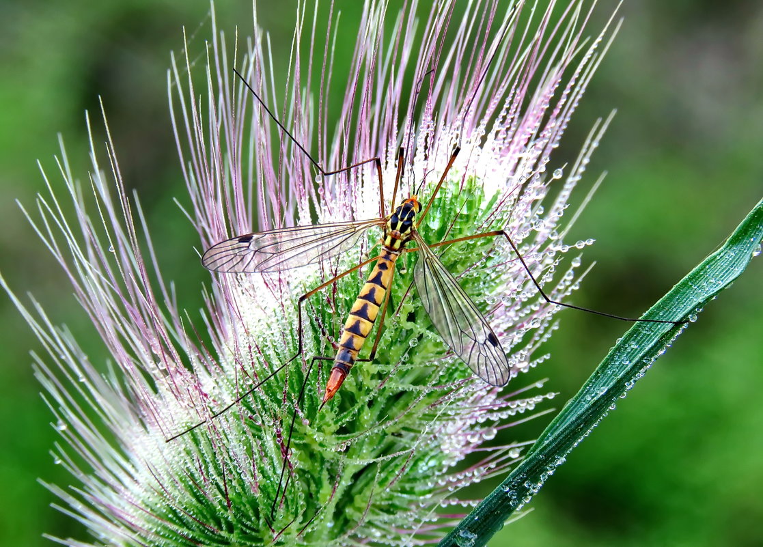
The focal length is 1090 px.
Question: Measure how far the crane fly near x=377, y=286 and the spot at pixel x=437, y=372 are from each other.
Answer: ~9 millimetres.

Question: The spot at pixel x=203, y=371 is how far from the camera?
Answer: ~92 millimetres.

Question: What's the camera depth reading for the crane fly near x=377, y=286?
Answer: ~85 millimetres.

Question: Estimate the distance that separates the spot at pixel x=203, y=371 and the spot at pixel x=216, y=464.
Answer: ~8 millimetres.

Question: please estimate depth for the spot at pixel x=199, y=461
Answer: ~88 millimetres.

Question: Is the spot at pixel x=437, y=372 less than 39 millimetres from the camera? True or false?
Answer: False.

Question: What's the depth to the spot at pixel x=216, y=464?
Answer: ~89 millimetres.

